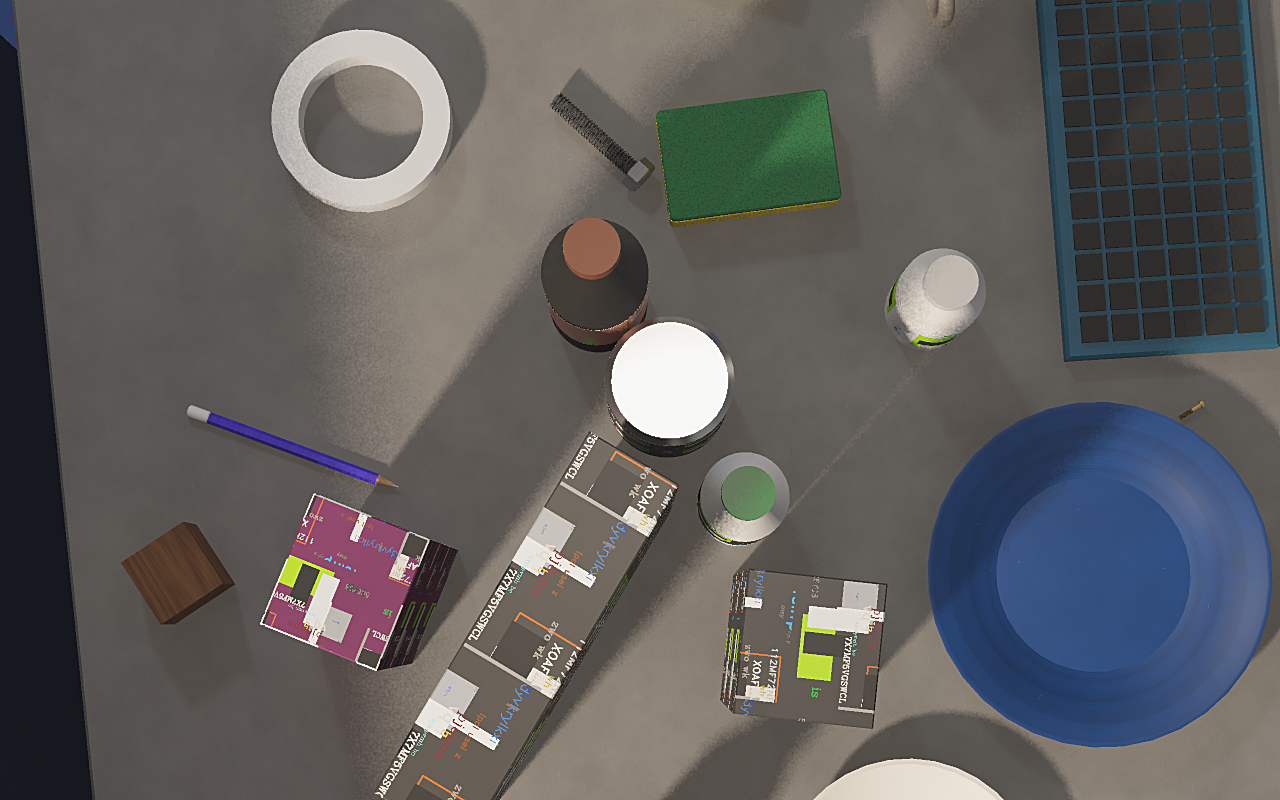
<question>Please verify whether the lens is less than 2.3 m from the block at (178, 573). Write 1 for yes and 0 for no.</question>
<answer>1</answer>
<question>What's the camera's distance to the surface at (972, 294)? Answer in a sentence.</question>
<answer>The distance from the camera to the surface at (972, 294) is 1.4 m.</answer>
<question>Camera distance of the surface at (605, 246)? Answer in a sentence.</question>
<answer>The camera is separated from the surface at (605, 246) by 1.3 m.</answer>
